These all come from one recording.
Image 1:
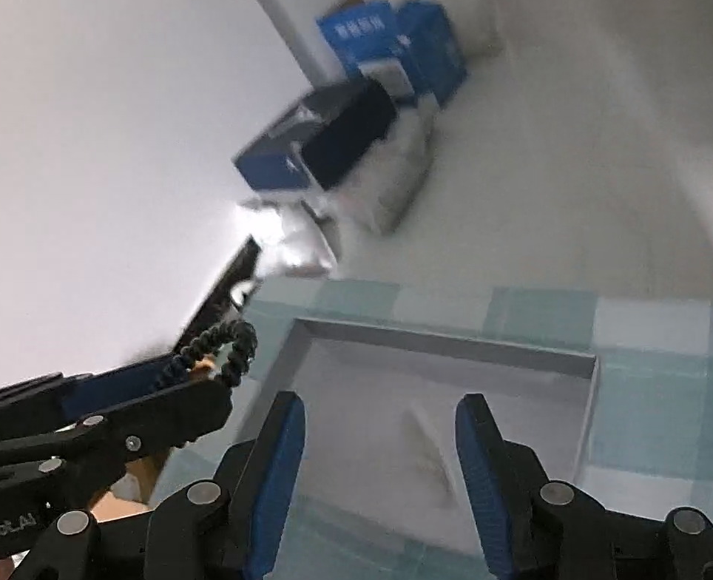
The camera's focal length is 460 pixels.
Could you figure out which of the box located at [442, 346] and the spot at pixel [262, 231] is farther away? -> The spot at pixel [262, 231] is the farther one.
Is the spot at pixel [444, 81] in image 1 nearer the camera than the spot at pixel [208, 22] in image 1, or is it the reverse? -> That would be the spot at pixel [208, 22] in image 1.
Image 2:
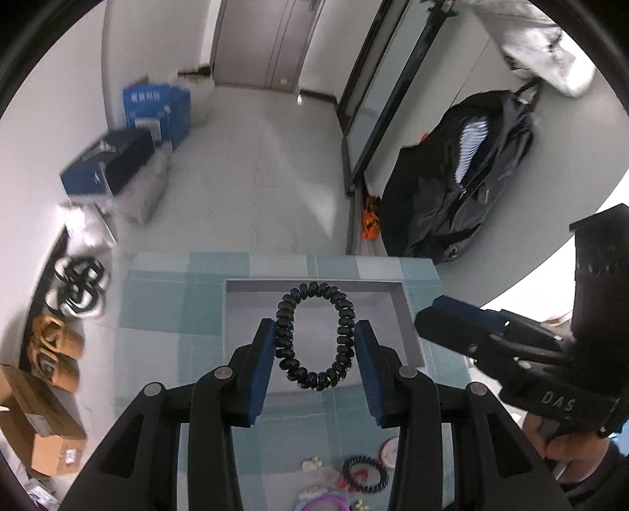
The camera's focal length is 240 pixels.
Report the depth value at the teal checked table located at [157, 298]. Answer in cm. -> It's about 22.4 centimeters away.
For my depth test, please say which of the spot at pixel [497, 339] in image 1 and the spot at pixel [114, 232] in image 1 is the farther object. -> It's the spot at pixel [114, 232] in image 1.
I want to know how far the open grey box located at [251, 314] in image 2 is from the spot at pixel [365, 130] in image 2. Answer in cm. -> Around 112.0 centimeters, point to point.
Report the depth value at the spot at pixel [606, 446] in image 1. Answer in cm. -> 20.6 centimeters from the camera.
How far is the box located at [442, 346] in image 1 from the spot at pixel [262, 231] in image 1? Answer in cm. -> ~92.7 centimeters
